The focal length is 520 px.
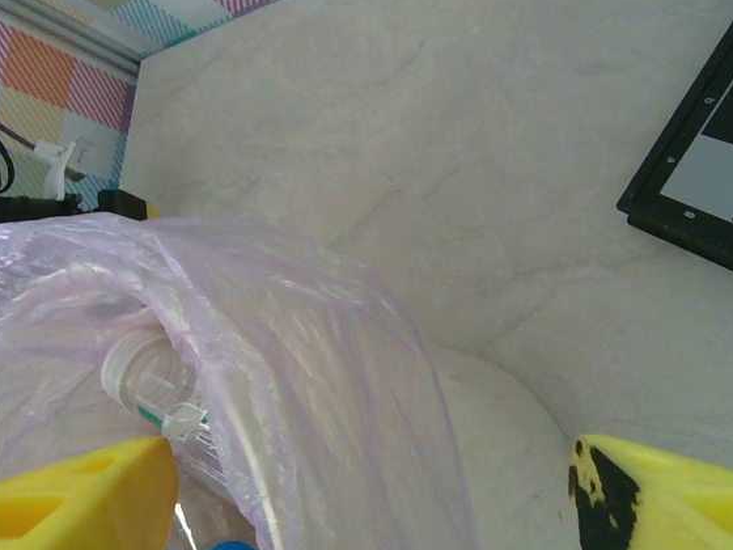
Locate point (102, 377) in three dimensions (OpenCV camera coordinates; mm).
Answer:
(-135, 53, 261)

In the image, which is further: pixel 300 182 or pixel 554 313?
pixel 300 182

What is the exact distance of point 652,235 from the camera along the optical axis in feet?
1.14

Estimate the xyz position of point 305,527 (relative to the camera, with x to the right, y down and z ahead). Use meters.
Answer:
(-0.013, 0.052, 0.106)

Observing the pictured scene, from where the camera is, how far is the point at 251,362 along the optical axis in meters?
0.12

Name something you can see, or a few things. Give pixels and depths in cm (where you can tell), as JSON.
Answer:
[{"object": "pink bag", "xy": [293, 346]}, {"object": "black-and-white checkerboard", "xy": [725, 186], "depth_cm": 29.5}]

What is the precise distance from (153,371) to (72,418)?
7.6cm

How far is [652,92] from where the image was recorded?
14.34 inches

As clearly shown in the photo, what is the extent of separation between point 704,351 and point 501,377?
130 millimetres

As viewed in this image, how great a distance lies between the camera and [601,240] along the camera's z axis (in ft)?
1.21

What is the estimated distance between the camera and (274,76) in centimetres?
61.6

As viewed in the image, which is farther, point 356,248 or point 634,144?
point 356,248

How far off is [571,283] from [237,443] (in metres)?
0.32

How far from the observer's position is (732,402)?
30.9 cm

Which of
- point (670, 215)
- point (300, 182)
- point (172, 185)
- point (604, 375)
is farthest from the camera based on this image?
point (172, 185)

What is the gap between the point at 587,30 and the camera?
0.40 m

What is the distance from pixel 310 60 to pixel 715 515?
59.3 centimetres

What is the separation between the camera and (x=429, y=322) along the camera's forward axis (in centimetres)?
43.9
